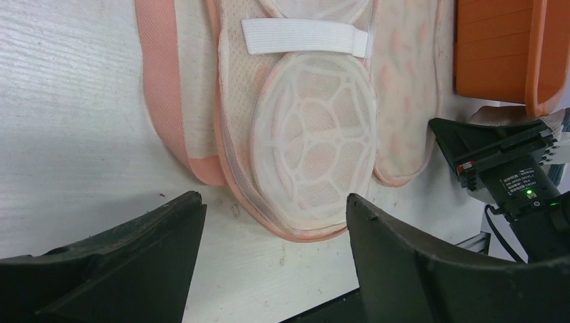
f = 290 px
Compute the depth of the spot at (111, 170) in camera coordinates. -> about 0.158 m
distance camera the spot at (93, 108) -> about 0.149 m
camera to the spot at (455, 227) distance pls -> about 0.548 m
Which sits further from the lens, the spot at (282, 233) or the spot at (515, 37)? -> the spot at (515, 37)
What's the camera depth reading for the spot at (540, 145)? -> about 0.309 m
